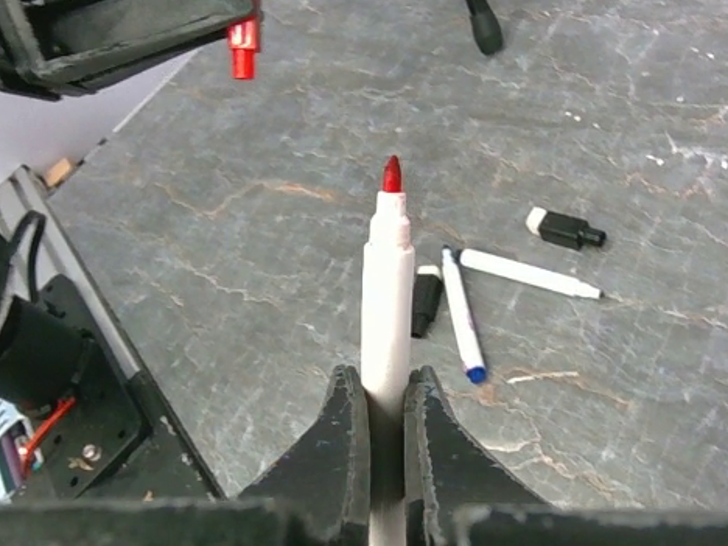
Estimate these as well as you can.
**Does pixel column 542, row 265 fall at a range of less than 0.2 meters from the camera? Answer yes or no.**
No

**Compare pixel column 716, row 165 with pixel column 58, row 302: which one is closer to the camera? Use a full sentence.**
Pixel column 716, row 165 and pixel column 58, row 302 differ in depth, and the closer of them is pixel column 716, row 165.

**Which would the camera see as farther away: pixel column 619, row 123 or pixel column 280, row 185? Use a full sentence.**
Between pixel column 619, row 123 and pixel column 280, row 185, the greater distance from the camera belongs to pixel column 280, row 185.

**Are the camera and pixel column 0, row 305 more than 0.2 meters apart? Answer yes or no.**
Yes

**So how far away from us is pixel column 187, row 5 in this picture? Use a full sentence.**
From the look of it, pixel column 187, row 5 is 0.260 meters from the camera.

